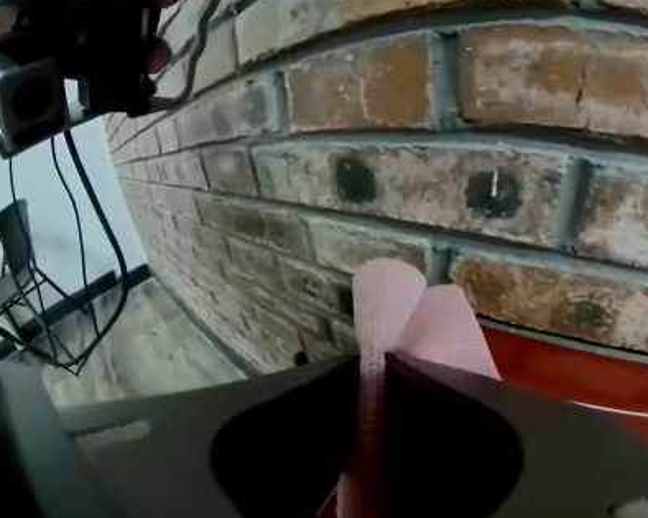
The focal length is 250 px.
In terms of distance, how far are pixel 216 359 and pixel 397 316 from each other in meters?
0.931

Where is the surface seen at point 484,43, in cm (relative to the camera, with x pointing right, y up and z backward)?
(6.8, 9.8, -7.3)

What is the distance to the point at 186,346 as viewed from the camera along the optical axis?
944 millimetres

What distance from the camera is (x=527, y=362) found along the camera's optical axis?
9.3cm

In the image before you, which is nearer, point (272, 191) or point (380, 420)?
point (380, 420)

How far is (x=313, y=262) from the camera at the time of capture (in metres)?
0.240

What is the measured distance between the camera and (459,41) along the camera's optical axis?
0.079 meters

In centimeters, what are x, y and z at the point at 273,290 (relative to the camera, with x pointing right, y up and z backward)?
(-6.6, -4.1, -33.2)

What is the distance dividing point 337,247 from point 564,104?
0.178 metres

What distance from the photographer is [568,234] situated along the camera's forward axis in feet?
0.283

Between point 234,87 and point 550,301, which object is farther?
point 234,87

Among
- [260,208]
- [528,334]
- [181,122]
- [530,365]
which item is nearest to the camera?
[530,365]

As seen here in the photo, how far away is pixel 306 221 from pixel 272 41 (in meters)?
0.147

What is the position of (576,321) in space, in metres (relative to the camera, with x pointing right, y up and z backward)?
(0.145, -0.042, -0.099)

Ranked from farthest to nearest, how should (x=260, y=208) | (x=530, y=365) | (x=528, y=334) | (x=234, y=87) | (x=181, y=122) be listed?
(x=181, y=122) → (x=260, y=208) → (x=234, y=87) → (x=528, y=334) → (x=530, y=365)

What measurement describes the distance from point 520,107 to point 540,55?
26 mm

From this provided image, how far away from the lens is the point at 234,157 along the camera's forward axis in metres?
0.249

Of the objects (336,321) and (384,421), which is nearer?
(384,421)

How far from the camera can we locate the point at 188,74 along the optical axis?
244mm

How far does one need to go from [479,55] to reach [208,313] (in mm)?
841

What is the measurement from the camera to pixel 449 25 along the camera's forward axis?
7.8 cm

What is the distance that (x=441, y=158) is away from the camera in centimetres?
11.6

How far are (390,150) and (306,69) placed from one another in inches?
3.28
